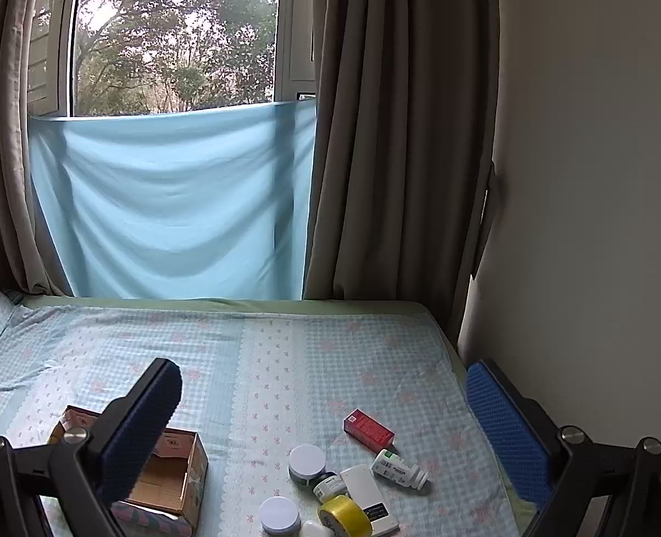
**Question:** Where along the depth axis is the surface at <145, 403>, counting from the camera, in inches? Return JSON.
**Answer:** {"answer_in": 3}

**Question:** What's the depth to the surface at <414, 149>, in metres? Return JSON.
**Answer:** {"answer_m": 0.95}

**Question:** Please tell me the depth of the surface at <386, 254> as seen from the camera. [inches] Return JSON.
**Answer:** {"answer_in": 44}

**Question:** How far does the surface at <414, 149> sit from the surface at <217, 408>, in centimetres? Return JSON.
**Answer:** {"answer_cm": 89}

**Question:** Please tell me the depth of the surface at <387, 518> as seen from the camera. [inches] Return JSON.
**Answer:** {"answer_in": 19}

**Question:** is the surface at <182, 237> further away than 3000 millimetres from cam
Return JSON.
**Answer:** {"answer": false}

